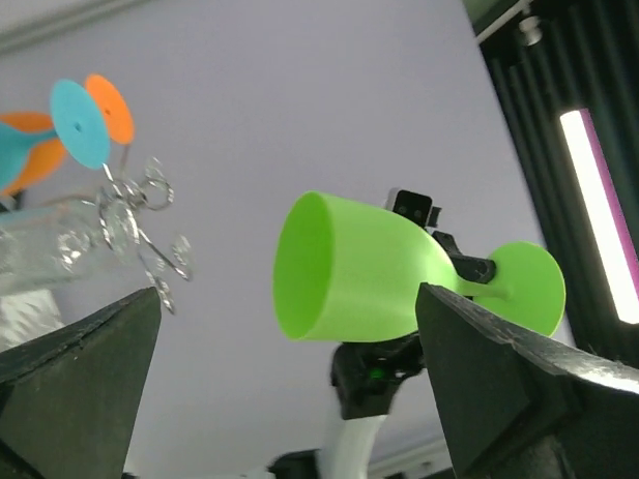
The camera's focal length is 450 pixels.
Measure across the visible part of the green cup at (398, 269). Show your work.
True span: about 18.2 cm
Endpoints: (275, 264), (561, 277)
Span in pixels = sqrt((561 - 275)^2 + (277 - 264)^2) = 286 px
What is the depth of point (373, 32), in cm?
86.4
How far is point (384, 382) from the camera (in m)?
0.476
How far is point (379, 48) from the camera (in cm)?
86.6
